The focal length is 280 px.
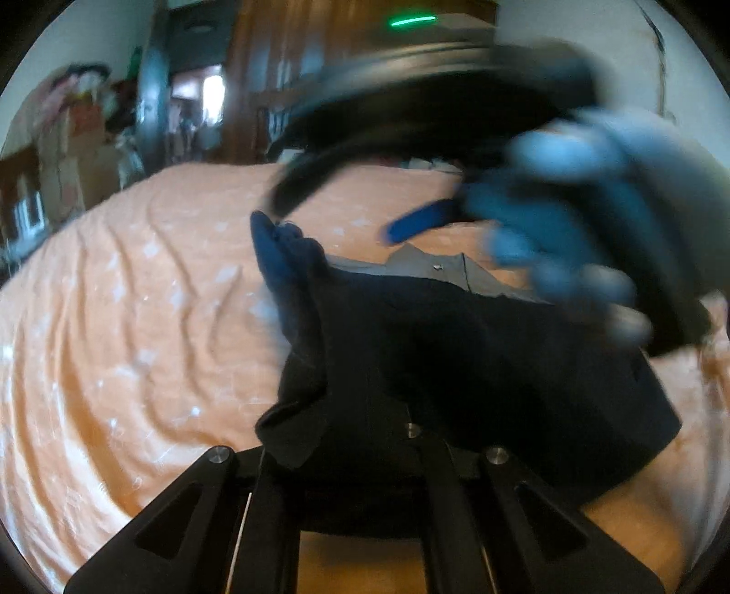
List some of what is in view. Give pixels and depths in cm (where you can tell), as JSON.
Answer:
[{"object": "orange bedsheet", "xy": [137, 320], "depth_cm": 20.8}, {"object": "grey cloth", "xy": [438, 270], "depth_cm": 37.4}, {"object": "dark navy garment", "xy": [456, 357]}, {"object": "wooden wardrobe", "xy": [283, 69], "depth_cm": 127.6}]

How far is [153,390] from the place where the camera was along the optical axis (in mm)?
159

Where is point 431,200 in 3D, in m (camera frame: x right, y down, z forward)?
(0.180, -0.271, 0.706)

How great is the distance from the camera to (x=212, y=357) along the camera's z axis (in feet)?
0.657

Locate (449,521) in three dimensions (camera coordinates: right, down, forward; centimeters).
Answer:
(1.9, 4.8, 4.5)

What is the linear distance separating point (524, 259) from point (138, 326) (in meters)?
0.299

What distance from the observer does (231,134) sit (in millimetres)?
1423

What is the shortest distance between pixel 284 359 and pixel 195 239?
278mm

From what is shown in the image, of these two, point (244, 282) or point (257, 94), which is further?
point (257, 94)

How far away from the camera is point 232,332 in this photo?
226mm

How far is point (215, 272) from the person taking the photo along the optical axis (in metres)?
0.300

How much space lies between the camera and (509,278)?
39.3cm

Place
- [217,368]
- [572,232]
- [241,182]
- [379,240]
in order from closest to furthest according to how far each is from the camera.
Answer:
1. [572,232]
2. [217,368]
3. [379,240]
4. [241,182]

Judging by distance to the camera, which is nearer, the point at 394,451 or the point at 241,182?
the point at 394,451

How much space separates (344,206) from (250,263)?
29.7 cm

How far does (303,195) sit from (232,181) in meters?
0.702

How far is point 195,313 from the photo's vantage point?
237 millimetres

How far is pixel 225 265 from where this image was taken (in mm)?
315
